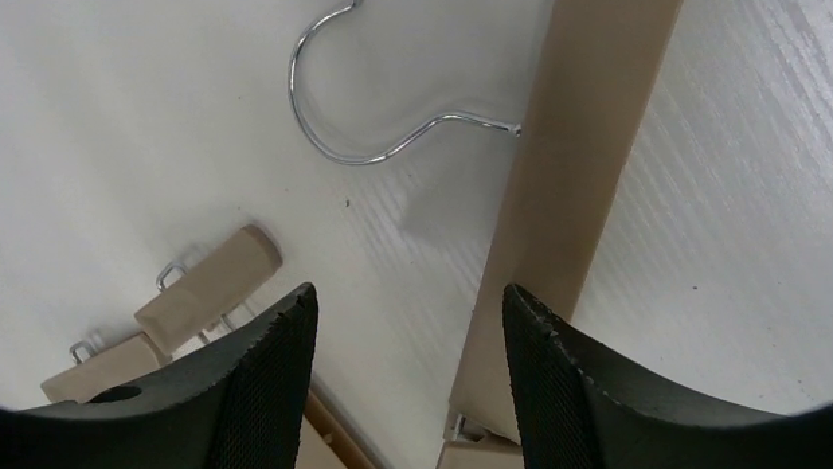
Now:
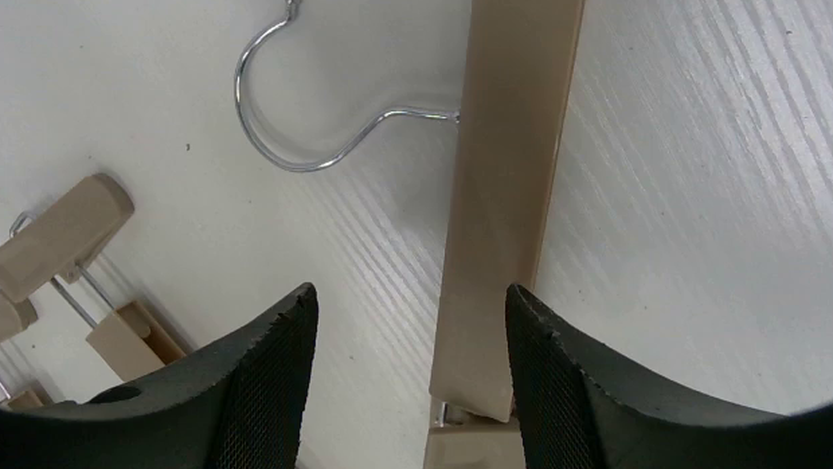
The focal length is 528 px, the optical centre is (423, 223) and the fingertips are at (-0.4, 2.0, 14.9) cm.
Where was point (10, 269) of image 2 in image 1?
[161, 322]
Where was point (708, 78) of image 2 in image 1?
out of view
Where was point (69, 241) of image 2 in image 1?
[219, 294]
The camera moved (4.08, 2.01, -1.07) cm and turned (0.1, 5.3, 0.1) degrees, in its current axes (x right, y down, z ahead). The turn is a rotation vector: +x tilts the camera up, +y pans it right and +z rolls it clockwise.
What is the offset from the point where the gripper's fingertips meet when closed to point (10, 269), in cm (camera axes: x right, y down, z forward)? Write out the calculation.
In image 1: (161, 322)
Lens distortion: small
Corrected for the turn = (161, 322) rotated by (-0.1, -5.3, -0.1) degrees = (97, 329)
Parallax in x = 97 - 10 = 87 px
Pixels from centre = 97 - 423 = -326 px
Depth = (focal length * move right - pixels from centre * move ahead) / parallax = (528 * 4.08 - (-326) * (-1.07)) / 87 = (2154.24 - 348.82) / 87 = 1805.42 / 87 = 20.8 cm
Right of the camera: about -16.5 cm
Down from the camera: about 1.8 cm
From the fingertips = (right, down, depth) - fingertips = (-16.5, 1.8, 20.8) - (-0.4, 2.0, 14.9) = (-16.1, -0.2, 5.9) cm
Would closing now pinch that exact spot? no
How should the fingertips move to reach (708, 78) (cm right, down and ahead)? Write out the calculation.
In image 1: out of view, so can't triangulate
Depth: about 13.7 cm
Right of the camera = (x - centre x) * depth / focal length = (708 - 423) * 13.7 / 528 = 7.4 cm
Down from the camera = (y - centre y) * depth / focal length = (78 - 223) * 13.7 / 528 = -3.8 cm
From the fingertips = (right, down, depth) - fingertips = (7.4, -3.8, 13.7) - (-0.4, 2.0, 14.9) = (7.8, -5.8, -1.2) cm
Would closing now pinch that exact spot? no
